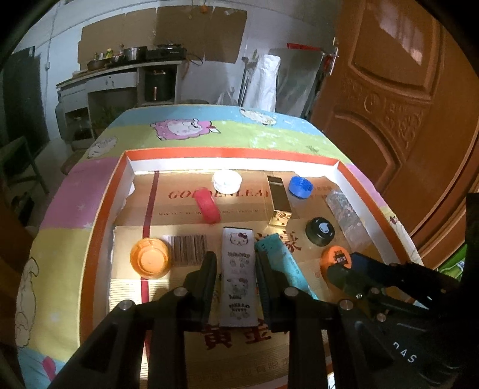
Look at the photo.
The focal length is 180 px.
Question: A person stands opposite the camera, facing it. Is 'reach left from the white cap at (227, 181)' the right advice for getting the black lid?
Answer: yes

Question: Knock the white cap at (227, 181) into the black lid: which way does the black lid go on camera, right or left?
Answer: right

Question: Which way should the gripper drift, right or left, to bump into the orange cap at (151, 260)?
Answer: left

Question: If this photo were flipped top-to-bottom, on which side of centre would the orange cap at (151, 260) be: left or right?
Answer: left

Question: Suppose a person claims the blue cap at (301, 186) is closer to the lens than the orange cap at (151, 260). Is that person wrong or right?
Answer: wrong

